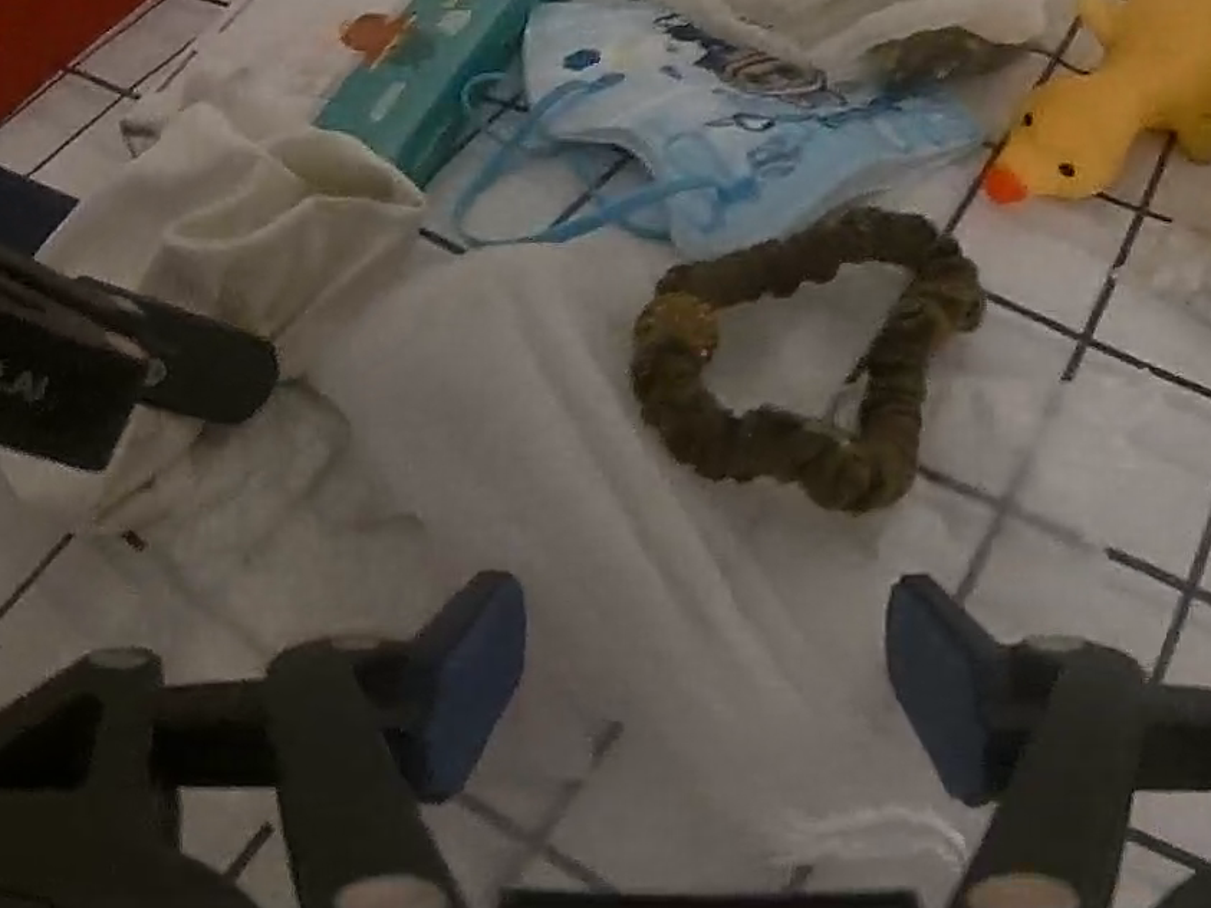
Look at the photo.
Q: Please check if the brown scrunchie @ (859,473)'s width goes beyond 10 cm.
A: no
Q: Compute the depth of the brown scrunchie @ (859,473) in camera coordinates.
A: 17.8 cm
Q: Find the distance between the yellow duck toy @ (1194,39) and the camera.
A: 24.1 cm
